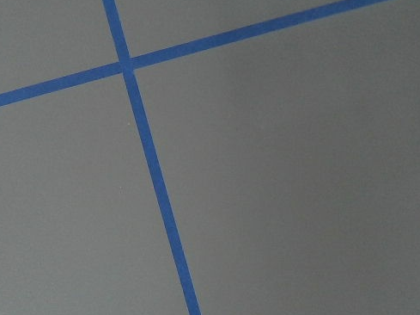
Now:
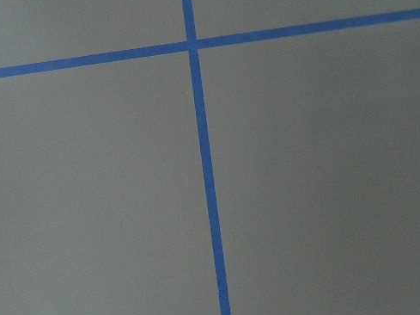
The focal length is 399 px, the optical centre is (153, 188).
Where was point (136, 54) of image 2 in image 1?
[61, 84]
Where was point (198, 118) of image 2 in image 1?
[146, 149]
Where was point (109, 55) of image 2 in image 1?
[30, 89]
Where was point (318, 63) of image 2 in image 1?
[271, 68]
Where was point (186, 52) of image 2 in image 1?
[120, 75]
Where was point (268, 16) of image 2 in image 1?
[208, 21]
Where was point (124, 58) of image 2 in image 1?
[48, 91]
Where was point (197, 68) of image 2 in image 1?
[135, 91]
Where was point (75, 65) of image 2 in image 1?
out of view
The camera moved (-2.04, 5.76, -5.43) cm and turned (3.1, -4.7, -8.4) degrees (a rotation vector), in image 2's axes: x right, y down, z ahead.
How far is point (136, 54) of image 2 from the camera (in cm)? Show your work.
Match in image 1: (61, 84)
Lens distortion: small
Without the rotation = (61, 84) rotated by (-3.1, 4.7, 8.4) degrees = (110, 98)
Shift in y = 98 − 54 = 44 px
Pixels from centre = 98 − 188 = -90 px
Depth = (focal length × move down − pixels from centre × move ahead) ÷ shift = (399 × 5.76 − (-90) × (-5.43)) ÷ 44 = (2298.24 − 488.7) ÷ 44 = 1809.54 ÷ 44 = 41.1 cm
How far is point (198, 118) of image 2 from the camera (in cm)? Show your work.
Match in image 1: (146, 149)
Lens distortion: small
Without the rotation = (146, 149) rotated by (-3.1, 4.7, 8.4) degrees = (183, 172)
Shift in y = 172 − 118 = 54 px
Pixels from centre = 172 − 188 = -16 px
Depth = (focal length × move down − pixels from centre × move ahead) ÷ shift = (399 × 5.76 − (-16) × (-5.43)) ÷ 54 = (2298.24 − 86.88) ÷ 54 = 2211.36 ÷ 54 = 41.0 cm
